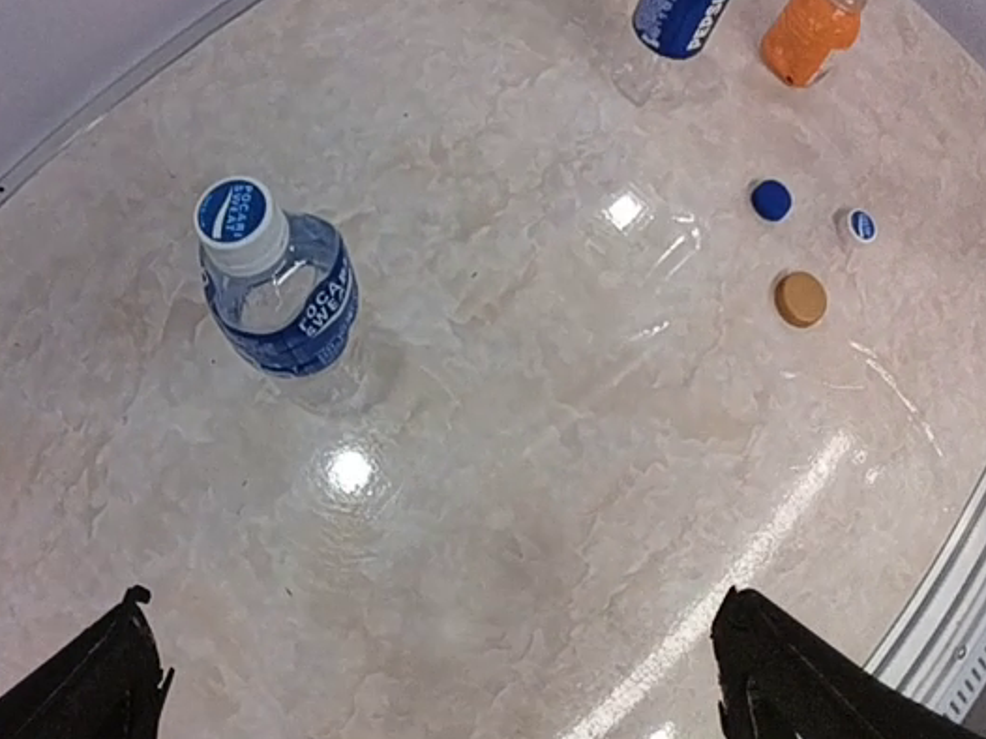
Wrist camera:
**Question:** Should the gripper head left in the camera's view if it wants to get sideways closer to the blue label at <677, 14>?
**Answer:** no

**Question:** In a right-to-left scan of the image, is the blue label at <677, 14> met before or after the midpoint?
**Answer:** before

